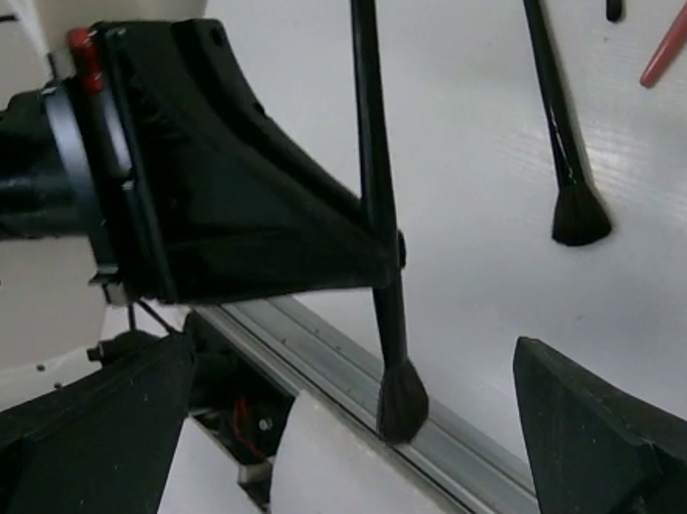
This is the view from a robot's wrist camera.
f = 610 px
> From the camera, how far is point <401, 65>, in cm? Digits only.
50.7
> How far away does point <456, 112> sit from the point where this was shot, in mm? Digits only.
464
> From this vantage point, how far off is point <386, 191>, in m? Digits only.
0.217
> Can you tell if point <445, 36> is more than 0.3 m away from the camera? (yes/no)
yes
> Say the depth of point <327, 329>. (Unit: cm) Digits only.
56.0
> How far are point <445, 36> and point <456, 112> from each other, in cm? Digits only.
6.3
